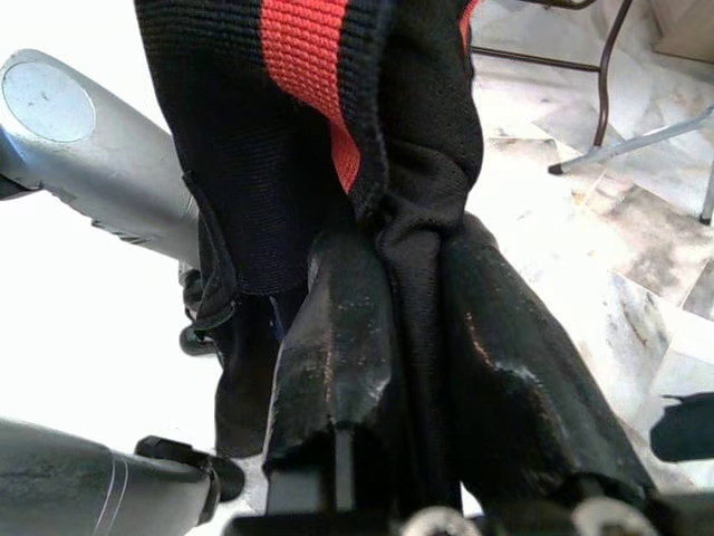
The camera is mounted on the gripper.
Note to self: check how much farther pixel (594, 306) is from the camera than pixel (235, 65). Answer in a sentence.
The depth gap between pixel (235, 65) and the farther pixel (594, 306) is 90.7 cm.
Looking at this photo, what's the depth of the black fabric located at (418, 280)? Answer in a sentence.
By my estimate, the black fabric located at (418, 280) is 6.8 cm from the camera.
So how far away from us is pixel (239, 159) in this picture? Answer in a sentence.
The distance from the camera to pixel (239, 159) comes out to 9.2 cm.
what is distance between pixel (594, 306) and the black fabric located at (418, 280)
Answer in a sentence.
The 3D distance between pixel (594, 306) and the black fabric located at (418, 280) comes to 105.1 cm.
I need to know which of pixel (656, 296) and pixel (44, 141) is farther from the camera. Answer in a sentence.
Between pixel (656, 296) and pixel (44, 141), the one lying at greater depth is pixel (656, 296).
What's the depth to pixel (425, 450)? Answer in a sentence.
The camera is separated from pixel (425, 450) by 6.2 cm.
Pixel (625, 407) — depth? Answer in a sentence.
Looking through the camera, pixel (625, 407) is about 89.4 cm away.
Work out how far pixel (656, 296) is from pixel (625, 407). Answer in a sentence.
From pixel (656, 296) to pixel (625, 407) it is 28.6 cm.
